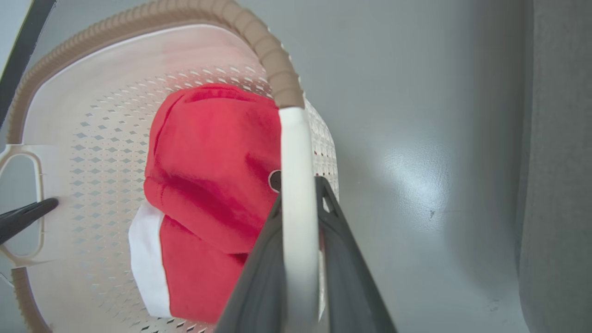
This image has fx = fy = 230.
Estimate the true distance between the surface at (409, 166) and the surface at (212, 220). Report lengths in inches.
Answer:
About 11.4 inches, straight-line.
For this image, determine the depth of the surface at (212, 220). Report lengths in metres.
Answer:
I'd estimate 0.153 metres.
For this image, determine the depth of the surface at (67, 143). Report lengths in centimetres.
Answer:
It's 20.2 centimetres away.
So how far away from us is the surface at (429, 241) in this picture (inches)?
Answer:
The camera is 12.6 inches from the surface at (429, 241).
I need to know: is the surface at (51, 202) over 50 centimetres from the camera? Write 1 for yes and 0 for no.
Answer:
0
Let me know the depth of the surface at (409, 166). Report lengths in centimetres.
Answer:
33.1 centimetres or so.
